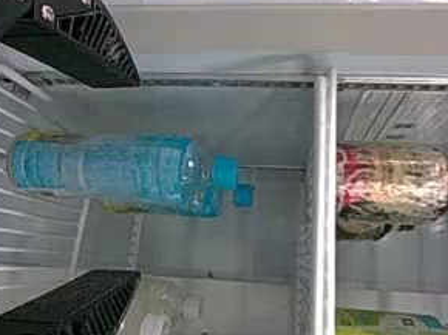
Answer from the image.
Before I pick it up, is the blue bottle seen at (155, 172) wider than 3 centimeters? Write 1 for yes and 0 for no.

1

